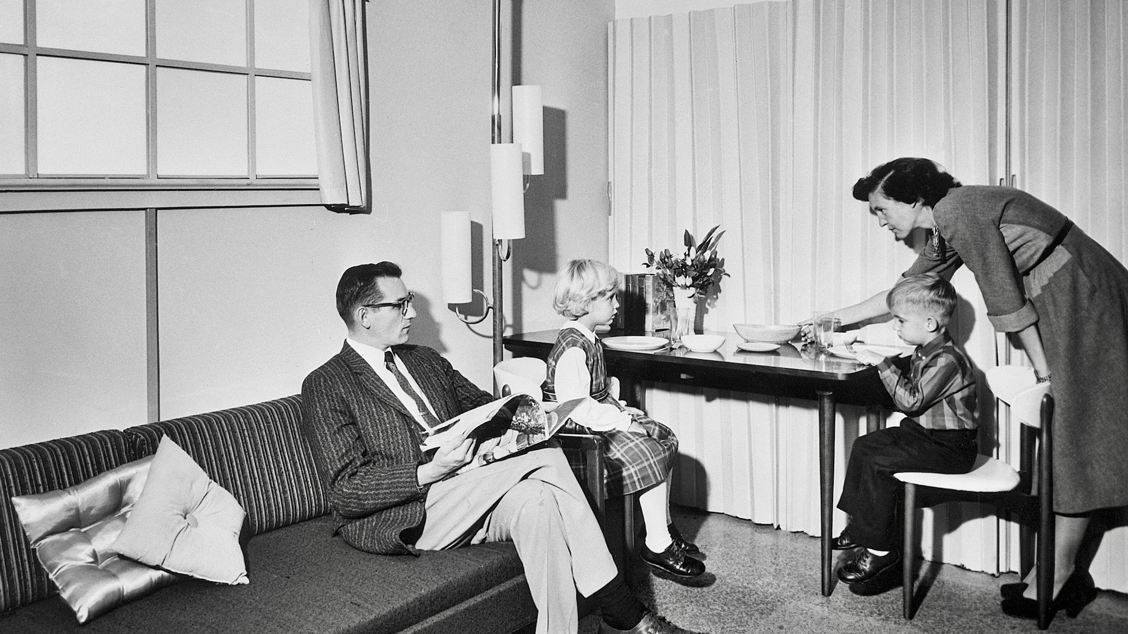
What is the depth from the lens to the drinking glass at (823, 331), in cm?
354.5
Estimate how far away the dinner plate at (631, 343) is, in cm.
389.6
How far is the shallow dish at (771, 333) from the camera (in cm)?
377.7
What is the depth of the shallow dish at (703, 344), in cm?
370.5
